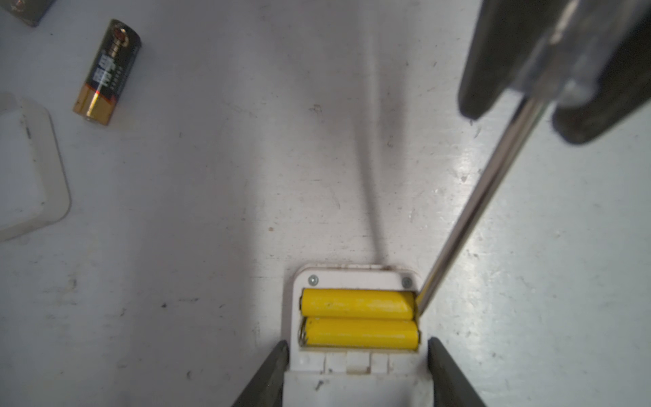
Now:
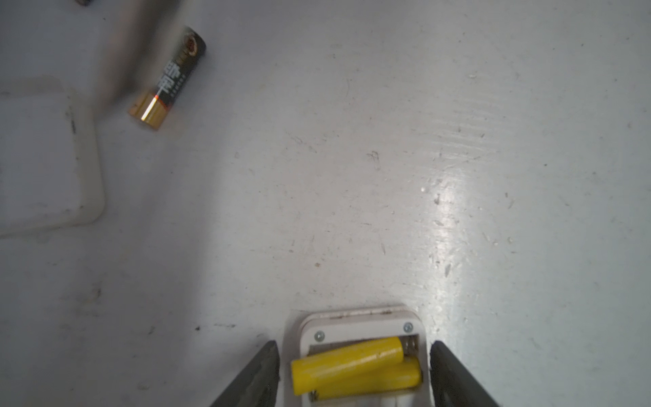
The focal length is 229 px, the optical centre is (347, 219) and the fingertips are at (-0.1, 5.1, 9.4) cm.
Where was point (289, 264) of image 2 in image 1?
[243, 232]
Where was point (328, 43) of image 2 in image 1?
out of view
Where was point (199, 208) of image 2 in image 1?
[154, 191]
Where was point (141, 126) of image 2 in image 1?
[92, 123]
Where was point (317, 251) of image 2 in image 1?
[269, 215]
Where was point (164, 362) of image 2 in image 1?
[137, 340]
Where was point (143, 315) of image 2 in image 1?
[114, 298]
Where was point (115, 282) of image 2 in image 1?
[87, 271]
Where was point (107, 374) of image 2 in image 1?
[89, 356]
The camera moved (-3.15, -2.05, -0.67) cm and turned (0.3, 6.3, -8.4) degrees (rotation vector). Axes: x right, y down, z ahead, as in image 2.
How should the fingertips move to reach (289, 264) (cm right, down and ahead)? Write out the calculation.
Match in image 1: (243, 232)
Lens distortion: small
With the camera's turn undone = (243, 232) rotated by (-0.3, -6.3, 8.4) degrees = (210, 216)
Parallax in x = 210 − 289 = -79 px
Pixels from centre = 210 − 347 = -137 px
Depth = (focal length × move right − pixels from centre × move ahead) / parallax = (229 × (-3.15) − (-137) × (-0.67)) / (-79) = (-721.35 − 91.79) / (-79) = -813.14 / (-79) = 10.3 cm
Right of the camera = (x − centre x) × depth / focal length = (289 − 347) × 10.3 / 229 = -2.6 cm
Down from the camera = (y − centre y) × depth / focal length = (264 − 219) × 10.3 / 229 = 2.0 cm
From the fingertips = (right, down, depth) − fingertips = (-2.6, 2.0, 10.3) − (-0.1, 5.1, 9.4) = (-2.5, -3.1, 0.9) cm
Between the fingers? no
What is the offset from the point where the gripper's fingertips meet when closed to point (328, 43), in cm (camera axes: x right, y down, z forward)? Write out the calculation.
Match in image 1: out of view, so can't triangulate
Depth by eye ≈ 11.3 cm
Right of the camera ≈ -1.0 cm
Down from the camera ≈ -8.2 cm
From the fingertips = (right, down, depth) − fingertips = (-1.0, -8.2, 11.3) − (-0.1, 5.1, 9.4) = (-0.9, -13.3, 1.9) cm
Between the fingers? no
